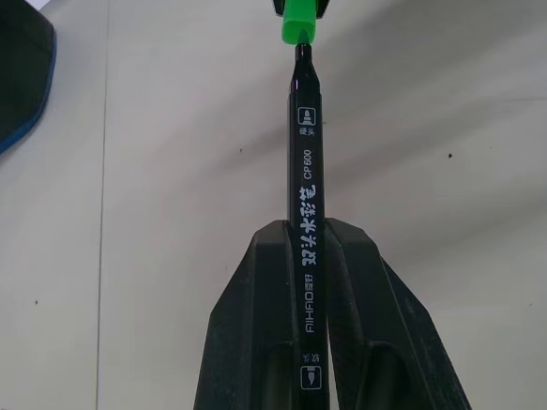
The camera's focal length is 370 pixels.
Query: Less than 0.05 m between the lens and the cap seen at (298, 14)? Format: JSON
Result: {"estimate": false}
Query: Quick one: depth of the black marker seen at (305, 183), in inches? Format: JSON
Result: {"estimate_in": 3.8}
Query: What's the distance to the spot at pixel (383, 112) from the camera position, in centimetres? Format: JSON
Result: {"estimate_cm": 18.1}
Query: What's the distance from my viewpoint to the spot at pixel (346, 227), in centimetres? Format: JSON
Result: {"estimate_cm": 8.9}
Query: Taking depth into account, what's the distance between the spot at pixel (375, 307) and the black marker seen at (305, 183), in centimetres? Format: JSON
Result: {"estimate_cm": 4.0}
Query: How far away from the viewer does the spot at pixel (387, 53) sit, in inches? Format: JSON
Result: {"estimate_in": 7.6}
